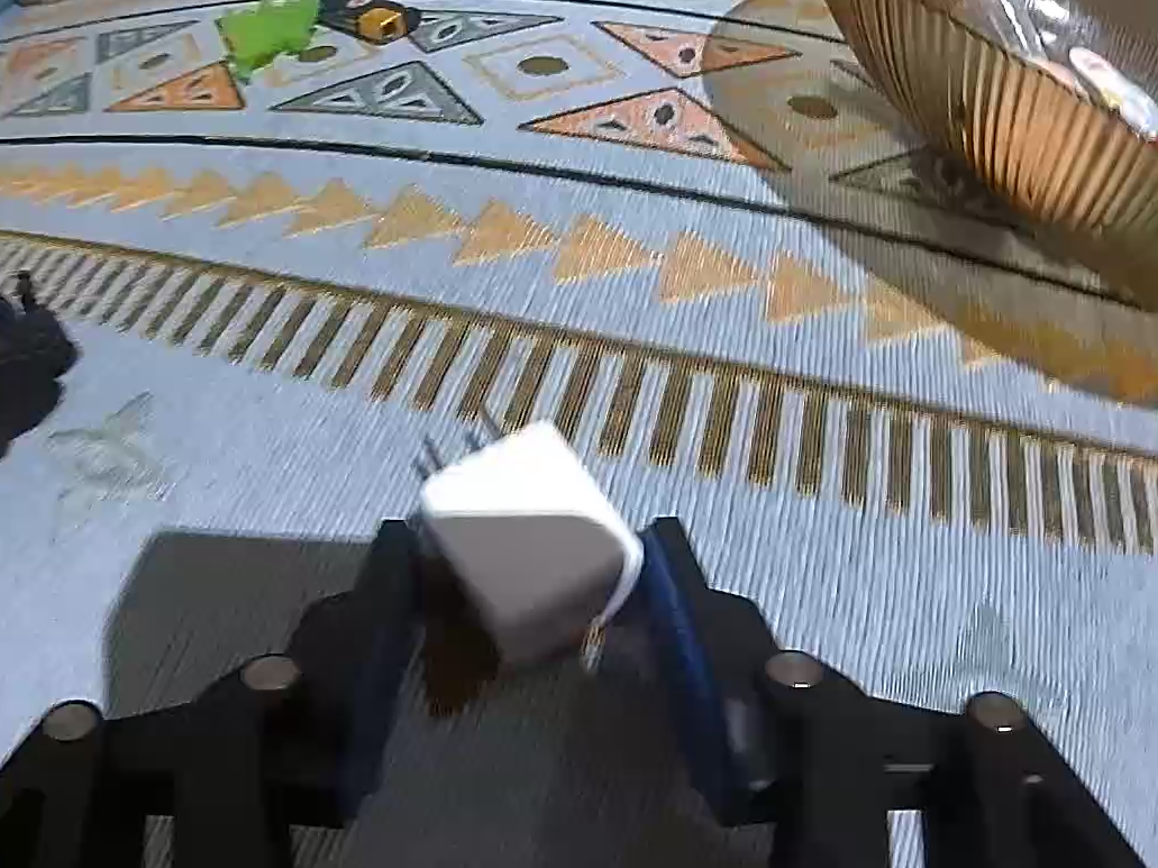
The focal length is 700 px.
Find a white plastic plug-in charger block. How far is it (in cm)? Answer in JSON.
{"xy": [544, 557], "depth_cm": 10.3}
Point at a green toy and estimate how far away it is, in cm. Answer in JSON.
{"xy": [281, 25], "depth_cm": 25.7}
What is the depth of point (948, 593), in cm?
11.4
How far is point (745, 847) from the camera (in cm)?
9.1
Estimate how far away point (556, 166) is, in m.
0.201
